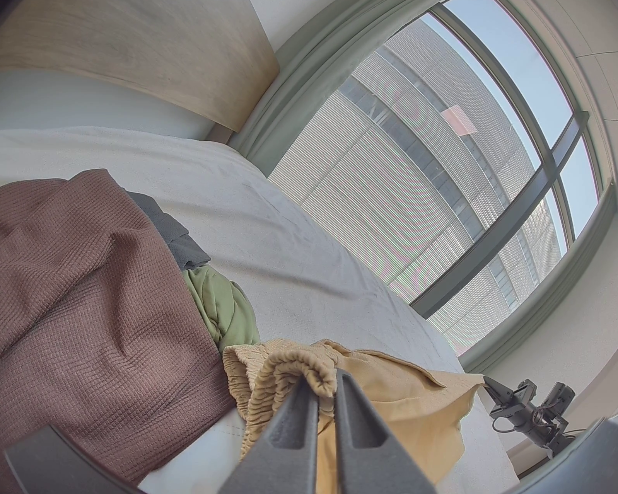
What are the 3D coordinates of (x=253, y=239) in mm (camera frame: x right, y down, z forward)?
(-113, -15, 403)

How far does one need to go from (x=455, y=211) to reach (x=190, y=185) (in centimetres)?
136.7

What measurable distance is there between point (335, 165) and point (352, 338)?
0.974 metres

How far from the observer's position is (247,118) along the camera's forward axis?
2.937ft

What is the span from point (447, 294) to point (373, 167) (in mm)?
965

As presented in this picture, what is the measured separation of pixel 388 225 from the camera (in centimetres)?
116.4

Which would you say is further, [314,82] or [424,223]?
[424,223]

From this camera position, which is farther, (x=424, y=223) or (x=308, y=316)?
(x=424, y=223)

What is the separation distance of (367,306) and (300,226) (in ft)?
1.215

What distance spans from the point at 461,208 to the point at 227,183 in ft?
4.314

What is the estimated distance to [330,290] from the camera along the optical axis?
18.77 inches

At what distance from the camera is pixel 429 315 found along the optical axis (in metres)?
1.219

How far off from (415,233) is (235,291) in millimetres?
1210

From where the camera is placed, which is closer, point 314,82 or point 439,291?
point 314,82

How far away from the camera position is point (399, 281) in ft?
4.167

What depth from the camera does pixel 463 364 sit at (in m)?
1.233

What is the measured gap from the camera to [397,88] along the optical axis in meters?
0.909

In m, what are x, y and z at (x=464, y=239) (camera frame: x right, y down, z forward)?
(1.044, -0.070, 1.129)

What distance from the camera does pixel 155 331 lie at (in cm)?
10.8

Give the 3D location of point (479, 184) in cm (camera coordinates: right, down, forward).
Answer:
(108.0, -42.6, 100.6)

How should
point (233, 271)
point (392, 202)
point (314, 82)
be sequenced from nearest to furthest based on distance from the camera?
point (233, 271)
point (314, 82)
point (392, 202)

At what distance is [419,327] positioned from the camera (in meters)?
0.869

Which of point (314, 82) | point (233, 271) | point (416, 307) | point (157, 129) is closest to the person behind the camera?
point (233, 271)
